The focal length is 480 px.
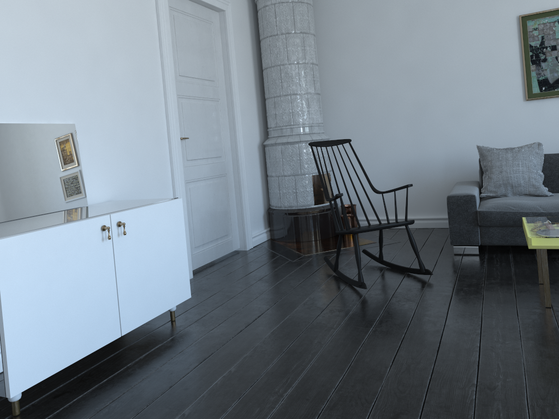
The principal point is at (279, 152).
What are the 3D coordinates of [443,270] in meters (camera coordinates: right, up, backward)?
(1.17, -0.85, -3.44)

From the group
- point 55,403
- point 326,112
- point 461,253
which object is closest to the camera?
point 55,403

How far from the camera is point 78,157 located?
9.53 feet

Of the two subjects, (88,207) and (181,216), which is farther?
(88,207)

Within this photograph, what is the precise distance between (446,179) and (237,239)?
2218 millimetres

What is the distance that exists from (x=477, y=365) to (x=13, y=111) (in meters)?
2.58

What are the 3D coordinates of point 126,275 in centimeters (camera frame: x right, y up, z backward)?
(-78, -63, -245)

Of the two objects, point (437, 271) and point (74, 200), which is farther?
point (437, 271)

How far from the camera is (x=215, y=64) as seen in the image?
4592mm

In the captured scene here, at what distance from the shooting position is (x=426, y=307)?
275cm

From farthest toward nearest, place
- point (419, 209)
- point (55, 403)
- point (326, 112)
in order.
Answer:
point (326, 112), point (419, 209), point (55, 403)

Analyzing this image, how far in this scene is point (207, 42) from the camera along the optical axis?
448 centimetres

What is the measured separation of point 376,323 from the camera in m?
2.57

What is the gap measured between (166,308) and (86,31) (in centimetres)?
179

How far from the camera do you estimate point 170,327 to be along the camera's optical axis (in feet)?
9.15

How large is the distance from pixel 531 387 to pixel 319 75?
13.3ft

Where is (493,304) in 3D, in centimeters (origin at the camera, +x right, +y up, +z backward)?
(120, -86, -271)

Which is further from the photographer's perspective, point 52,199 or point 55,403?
point 52,199

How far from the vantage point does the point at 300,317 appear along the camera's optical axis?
109 inches

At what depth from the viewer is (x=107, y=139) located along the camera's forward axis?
3165 mm

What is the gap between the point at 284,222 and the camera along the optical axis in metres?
4.94

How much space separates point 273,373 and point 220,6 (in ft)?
11.4

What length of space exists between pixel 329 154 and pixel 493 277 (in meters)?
2.27
